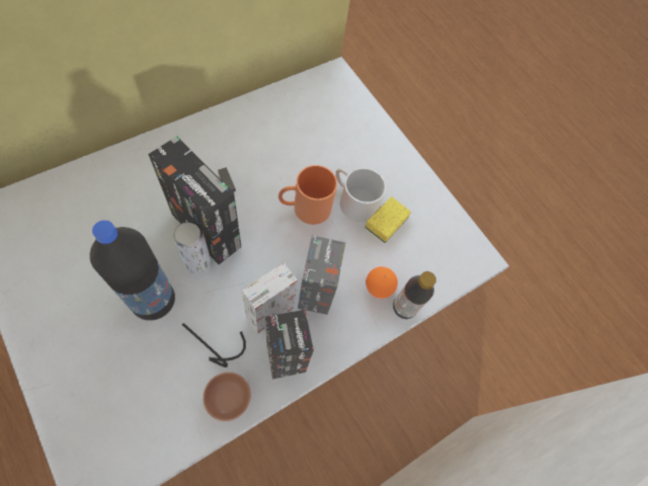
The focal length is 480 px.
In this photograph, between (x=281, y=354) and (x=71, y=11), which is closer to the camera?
(x=281, y=354)

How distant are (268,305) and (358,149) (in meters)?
0.506

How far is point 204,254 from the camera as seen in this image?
93.2 centimetres

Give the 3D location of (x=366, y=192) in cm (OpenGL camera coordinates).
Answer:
(9.7, 11.6, -110.7)

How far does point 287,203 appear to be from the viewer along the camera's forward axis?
1043 millimetres

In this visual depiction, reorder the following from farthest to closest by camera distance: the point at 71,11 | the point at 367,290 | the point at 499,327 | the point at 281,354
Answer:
the point at 499,327 > the point at 367,290 > the point at 71,11 > the point at 281,354

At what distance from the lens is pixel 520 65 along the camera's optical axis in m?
2.379

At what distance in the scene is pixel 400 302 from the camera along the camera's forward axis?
0.943m

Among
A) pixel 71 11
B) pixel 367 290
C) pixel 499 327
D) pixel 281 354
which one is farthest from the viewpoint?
pixel 499 327

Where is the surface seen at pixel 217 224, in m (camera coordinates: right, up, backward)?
(-0.192, 0.034, -0.858)

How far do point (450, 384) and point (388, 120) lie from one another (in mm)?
967

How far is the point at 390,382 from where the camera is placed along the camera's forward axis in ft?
5.423

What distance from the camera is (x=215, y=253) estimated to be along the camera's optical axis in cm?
95.0

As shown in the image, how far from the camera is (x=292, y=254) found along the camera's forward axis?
3.370ft

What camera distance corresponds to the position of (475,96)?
225.9cm

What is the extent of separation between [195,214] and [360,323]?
393 mm

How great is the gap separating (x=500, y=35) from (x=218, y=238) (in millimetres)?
2180

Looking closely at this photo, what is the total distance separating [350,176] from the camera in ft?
3.434

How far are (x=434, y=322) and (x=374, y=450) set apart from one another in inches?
19.62

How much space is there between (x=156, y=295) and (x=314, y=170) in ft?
1.335

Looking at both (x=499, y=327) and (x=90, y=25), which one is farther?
(x=499, y=327)

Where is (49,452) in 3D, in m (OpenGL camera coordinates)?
(-0.475, -0.361, -0.825)
